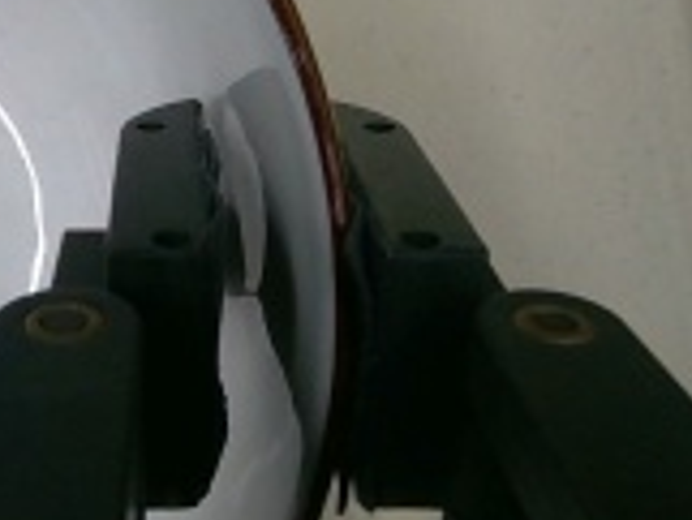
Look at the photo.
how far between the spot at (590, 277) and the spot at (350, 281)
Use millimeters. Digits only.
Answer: 68
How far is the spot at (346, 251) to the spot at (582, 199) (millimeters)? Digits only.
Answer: 65
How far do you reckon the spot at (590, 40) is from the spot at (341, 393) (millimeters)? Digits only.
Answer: 76
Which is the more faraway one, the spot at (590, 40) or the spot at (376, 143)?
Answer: spot at (590, 40)
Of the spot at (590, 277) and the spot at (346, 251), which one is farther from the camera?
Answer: spot at (590, 277)
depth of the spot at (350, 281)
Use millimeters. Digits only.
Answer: 87
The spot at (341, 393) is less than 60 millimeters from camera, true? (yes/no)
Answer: no
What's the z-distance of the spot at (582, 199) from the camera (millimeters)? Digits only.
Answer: 143
